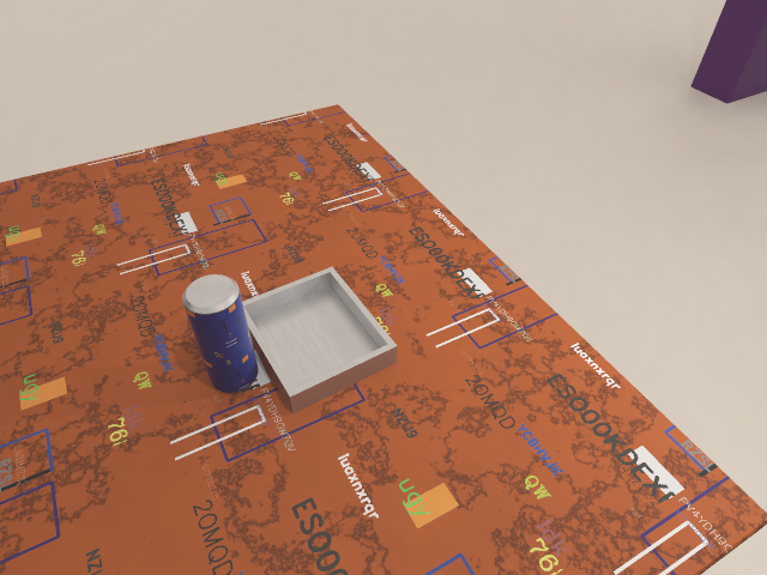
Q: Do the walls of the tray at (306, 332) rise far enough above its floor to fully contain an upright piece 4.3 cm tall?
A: no
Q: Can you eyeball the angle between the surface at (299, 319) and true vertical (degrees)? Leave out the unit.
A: 90
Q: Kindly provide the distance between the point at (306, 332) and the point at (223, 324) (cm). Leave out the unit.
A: 14.6
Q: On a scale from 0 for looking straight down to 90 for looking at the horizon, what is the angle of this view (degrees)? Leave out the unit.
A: 46
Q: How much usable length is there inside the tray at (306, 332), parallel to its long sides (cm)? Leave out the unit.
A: 13.9
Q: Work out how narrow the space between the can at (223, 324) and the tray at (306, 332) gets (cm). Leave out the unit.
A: 0.8
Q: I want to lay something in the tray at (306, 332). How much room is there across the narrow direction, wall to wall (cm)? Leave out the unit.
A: 11.5
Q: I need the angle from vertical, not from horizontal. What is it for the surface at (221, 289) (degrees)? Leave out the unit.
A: 90
